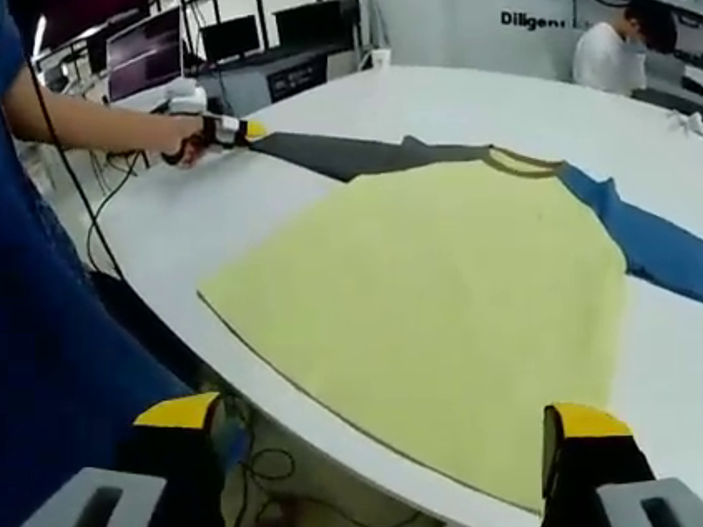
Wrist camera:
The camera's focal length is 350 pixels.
- viewer distance to the spot at (444, 30): 2198 mm.
- the spot at (396, 70) to the spot at (444, 30) dist: 1612 mm.
- the spot at (195, 211) depth (from camera): 494 mm.
- the spot at (333, 349) camera distance: 272 mm.
- the spot at (396, 70) distance to camera: 1131 mm.
